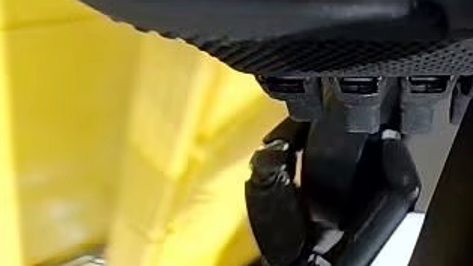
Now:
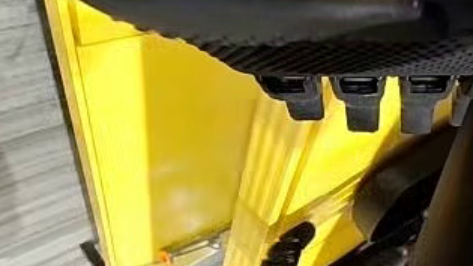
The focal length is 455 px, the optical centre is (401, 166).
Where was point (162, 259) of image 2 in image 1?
out of view
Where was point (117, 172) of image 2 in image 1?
out of view
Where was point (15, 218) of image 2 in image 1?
out of view
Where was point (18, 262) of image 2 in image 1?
out of view
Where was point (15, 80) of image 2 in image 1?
out of view
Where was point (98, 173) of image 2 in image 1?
out of view
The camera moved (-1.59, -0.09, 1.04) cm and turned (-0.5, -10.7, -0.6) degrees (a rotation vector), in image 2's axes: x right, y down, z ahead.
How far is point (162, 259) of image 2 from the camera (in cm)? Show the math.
Match in image 1: out of view, so can't triangulate
Estimated depth ≈ 112.8 cm
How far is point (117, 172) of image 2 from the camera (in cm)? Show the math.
Match in image 1: out of view, so can't triangulate
Estimated depth ≈ 80.6 cm
